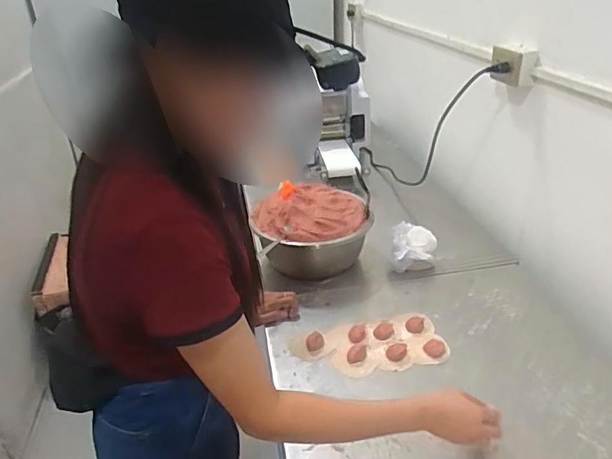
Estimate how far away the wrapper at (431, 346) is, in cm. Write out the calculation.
Edge pixels: (408, 350), (450, 350)
Actual span ~ 7.9 cm
Apparent span = 450 - 408 = 42 px
Focal length ~ 500 px
Distance = focal length * actual span / apparent span = 500 * 7.9 / 42 = 94.0 cm
